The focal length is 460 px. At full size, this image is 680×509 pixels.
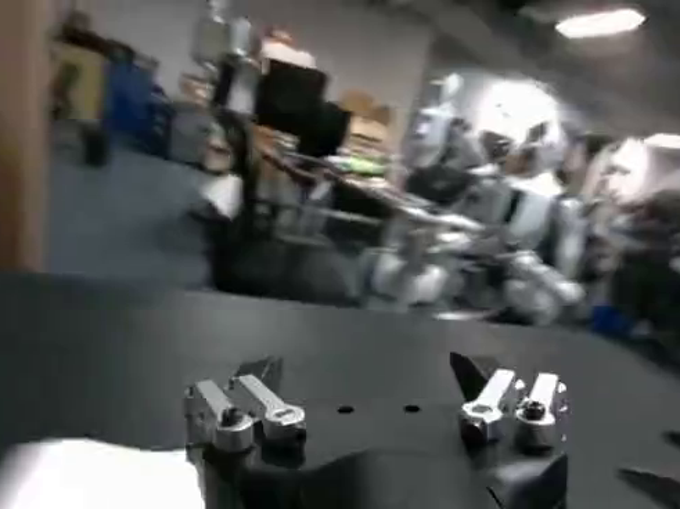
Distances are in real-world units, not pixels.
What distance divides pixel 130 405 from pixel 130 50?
292.69 inches

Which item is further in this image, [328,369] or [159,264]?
[159,264]

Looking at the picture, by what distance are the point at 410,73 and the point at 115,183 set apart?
4.49m

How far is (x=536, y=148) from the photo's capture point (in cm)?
199.1

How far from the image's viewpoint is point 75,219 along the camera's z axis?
10.496 feet

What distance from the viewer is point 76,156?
490.6 centimetres

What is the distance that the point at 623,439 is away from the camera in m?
0.48

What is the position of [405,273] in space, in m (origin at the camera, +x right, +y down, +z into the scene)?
(0.273, 0.078, 1.908)

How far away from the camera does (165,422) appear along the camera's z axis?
0.34 m

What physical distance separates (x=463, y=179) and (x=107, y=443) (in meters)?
1.89

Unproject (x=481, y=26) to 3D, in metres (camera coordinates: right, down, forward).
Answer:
(2.012, -3.239, 6.430)

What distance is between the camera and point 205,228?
3715 millimetres

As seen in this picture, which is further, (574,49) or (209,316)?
(574,49)

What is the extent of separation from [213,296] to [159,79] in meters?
7.12

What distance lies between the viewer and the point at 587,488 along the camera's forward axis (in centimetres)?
38.7

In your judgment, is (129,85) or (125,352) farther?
(129,85)

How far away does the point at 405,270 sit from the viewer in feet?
6.26
